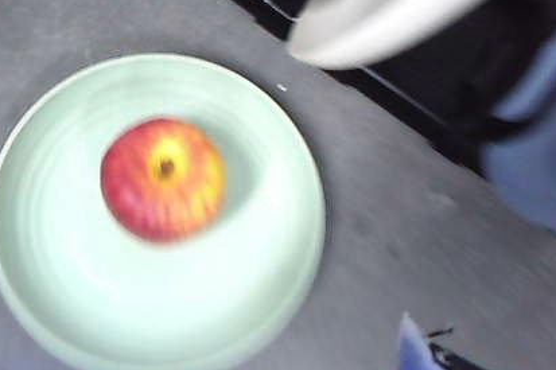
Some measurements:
The apple would fall on which page of a book spread, left or right, if the image is printed as-is?
[A] left [B] right
-> [A]
To push the apple off the nearer of the photo's left and right edges, which side of it do I poke, left or right?
[A] left [B] right
-> [B]
